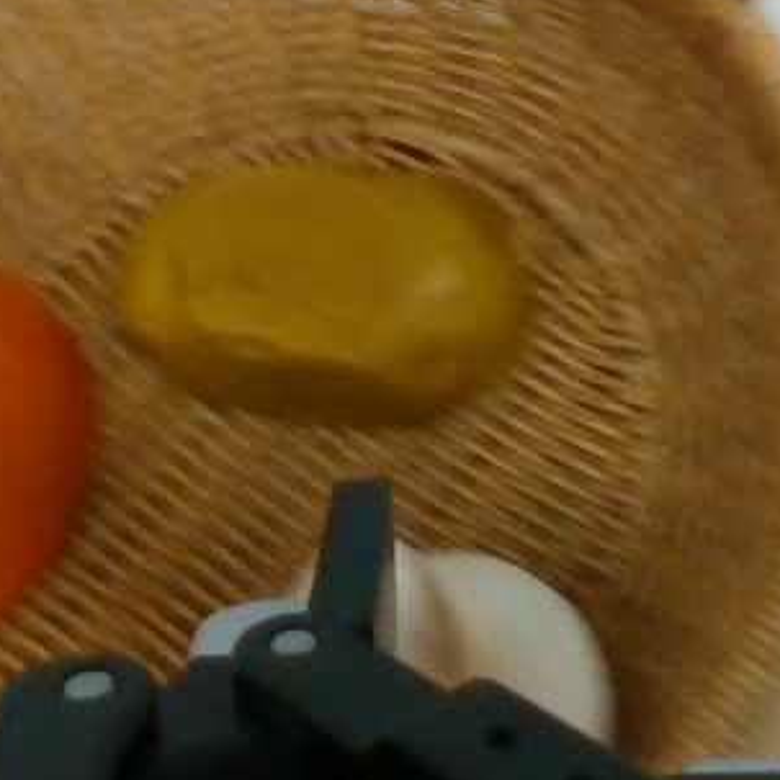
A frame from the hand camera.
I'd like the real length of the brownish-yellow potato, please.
0.085 m.

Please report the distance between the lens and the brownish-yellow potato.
0.317 m.

